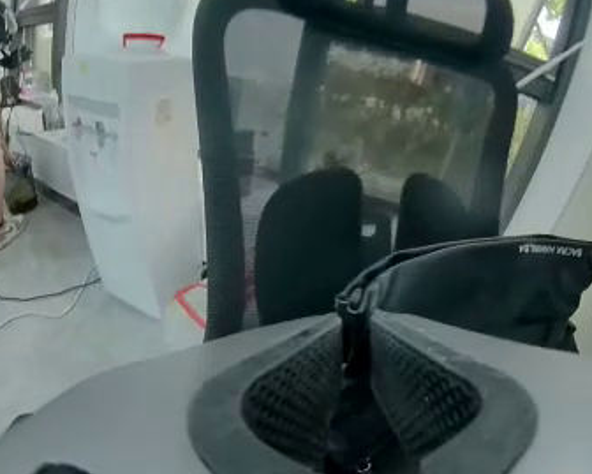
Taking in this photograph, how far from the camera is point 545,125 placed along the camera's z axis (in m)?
0.632

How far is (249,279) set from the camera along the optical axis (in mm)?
318

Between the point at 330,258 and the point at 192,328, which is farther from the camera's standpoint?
the point at 192,328

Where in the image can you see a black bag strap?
[347,430]

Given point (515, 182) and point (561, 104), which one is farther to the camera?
point (515, 182)

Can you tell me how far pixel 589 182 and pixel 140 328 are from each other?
58.28 inches

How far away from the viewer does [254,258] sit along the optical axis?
0.314 metres

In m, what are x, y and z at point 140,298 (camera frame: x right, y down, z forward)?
(-0.534, 0.220, 0.886)

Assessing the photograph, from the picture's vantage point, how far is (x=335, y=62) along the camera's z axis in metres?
0.280

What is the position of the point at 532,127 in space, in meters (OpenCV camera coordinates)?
(0.868, -0.381, 0.685)

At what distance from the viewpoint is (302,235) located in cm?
31.7

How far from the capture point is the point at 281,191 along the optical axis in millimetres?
304

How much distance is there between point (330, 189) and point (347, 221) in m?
0.045

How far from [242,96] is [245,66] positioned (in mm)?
36

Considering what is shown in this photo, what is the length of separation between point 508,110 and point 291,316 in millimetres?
475

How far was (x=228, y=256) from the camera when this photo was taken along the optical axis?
0.309m

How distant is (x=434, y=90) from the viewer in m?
0.307

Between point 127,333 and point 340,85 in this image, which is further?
point 127,333
